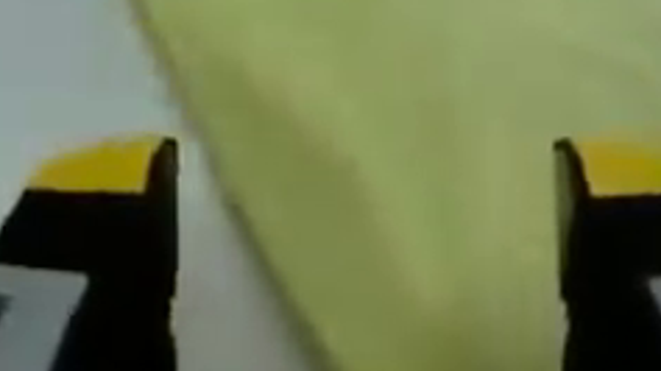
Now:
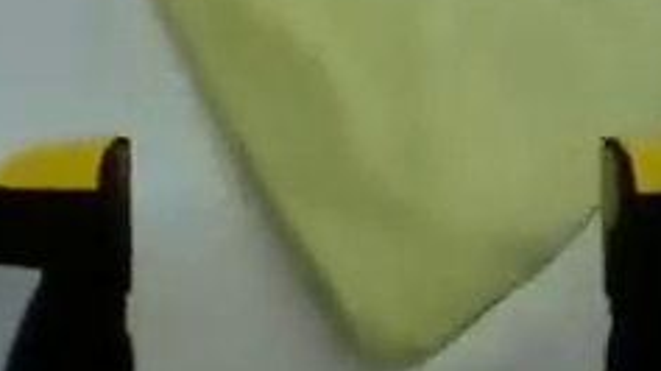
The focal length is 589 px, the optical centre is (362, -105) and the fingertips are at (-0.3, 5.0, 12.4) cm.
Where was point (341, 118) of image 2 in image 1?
[363, 213]
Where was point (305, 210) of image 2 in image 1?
[323, 308]
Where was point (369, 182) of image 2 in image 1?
[391, 284]
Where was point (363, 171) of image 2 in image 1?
[386, 272]
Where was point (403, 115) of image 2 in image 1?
[425, 207]
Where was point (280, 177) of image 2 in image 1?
[299, 279]
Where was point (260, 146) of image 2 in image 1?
[275, 237]
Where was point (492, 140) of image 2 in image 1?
[511, 229]
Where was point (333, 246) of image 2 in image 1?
[352, 348]
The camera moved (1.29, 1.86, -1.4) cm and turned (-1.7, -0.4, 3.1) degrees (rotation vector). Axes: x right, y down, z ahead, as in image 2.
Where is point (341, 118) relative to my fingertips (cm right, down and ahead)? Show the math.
In image 1: (363, 213)
Lens distortion: too large to triangulate
Depth: about 17.1 cm
Right of the camera: about -0.6 cm
Down from the camera: about 6.8 cm
Offset = (right, down, depth) - fingertips = (-0.6, 6.8, 17.1) - (-0.3, 5.0, 12.4) = (-0.3, 1.8, 4.7) cm
Between the fingers? no
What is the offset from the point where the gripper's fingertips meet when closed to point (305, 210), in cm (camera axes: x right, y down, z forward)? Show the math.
In image 1: (323, 308)
Lens distortion: too large to triangulate
Depth: about 14.2 cm
Right of the camera: about -1.5 cm
Down from the camera: about 8.5 cm
Offset = (right, down, depth) - fingertips = (-1.5, 8.5, 14.2) - (-0.3, 5.0, 12.4) = (-1.2, 3.5, 1.8) cm
Between the fingers? no
